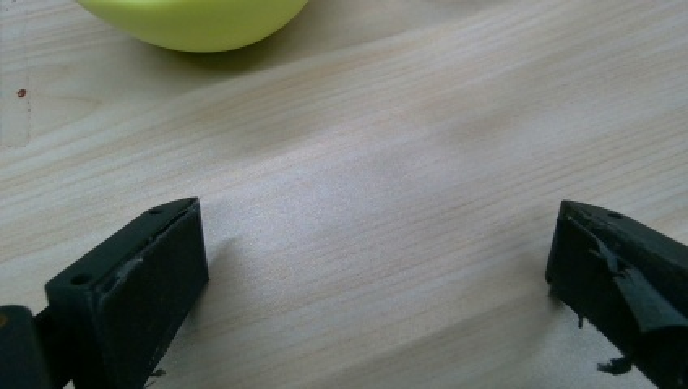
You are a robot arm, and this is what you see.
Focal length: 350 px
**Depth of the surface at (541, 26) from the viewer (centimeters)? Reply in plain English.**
I'd say 13.4 cm.

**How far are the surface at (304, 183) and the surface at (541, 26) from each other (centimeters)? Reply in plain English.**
About 11.0 cm, straight-line.

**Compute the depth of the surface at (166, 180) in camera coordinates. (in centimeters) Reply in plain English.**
The surface at (166, 180) sits about 10.8 cm away.

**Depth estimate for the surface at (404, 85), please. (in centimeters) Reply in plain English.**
Roughly 12.3 cm from the viewpoint.

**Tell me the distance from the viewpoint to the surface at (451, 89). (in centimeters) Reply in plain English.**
Close to 12.2 cm.

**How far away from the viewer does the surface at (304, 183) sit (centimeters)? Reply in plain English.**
Around 10.7 cm.

